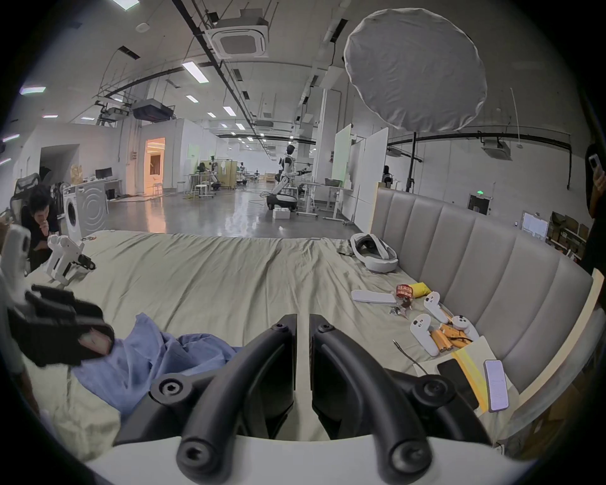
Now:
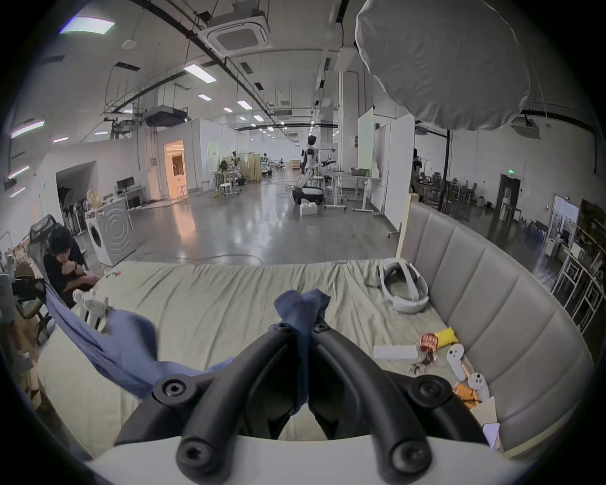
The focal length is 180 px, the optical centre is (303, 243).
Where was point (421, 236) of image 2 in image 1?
[387, 212]
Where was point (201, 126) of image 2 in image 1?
[184, 127]
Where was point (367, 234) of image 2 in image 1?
[337, 238]
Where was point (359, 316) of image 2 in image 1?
[335, 271]
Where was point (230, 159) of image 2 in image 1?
[208, 163]
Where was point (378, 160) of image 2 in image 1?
[351, 173]
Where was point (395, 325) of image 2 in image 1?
[369, 279]
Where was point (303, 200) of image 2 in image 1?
[276, 206]
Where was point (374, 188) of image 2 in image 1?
[345, 200]
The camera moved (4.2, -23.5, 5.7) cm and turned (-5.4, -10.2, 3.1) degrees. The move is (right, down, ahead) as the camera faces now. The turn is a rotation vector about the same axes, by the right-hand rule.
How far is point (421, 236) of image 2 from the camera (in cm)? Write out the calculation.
In image 1: (387, 212)
Lens distortion: too large to triangulate
Estimated depth ~ 70.2 cm
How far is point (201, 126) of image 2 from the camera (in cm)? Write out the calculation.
In image 1: (184, 127)
Lens distortion: too large to triangulate
Estimated depth ~ 503.3 cm
